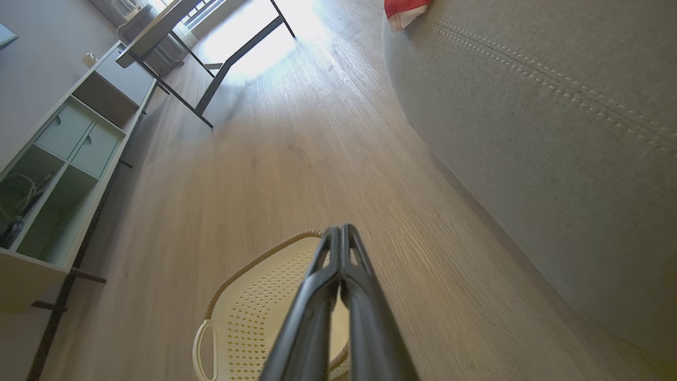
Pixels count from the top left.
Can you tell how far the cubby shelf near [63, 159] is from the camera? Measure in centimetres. Estimated at 116.8 centimetres.
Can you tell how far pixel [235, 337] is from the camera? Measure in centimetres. Estimated at 49.7 centimetres.
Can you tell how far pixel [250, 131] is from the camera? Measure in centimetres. Estimated at 113.3 centimetres.
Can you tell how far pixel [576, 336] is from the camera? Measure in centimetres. Estimated at 33.6 centimetres.
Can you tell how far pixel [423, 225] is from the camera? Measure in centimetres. Estimated at 52.8 centimetres.
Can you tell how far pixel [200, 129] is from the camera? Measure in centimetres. Estimated at 144.3 centimetres.
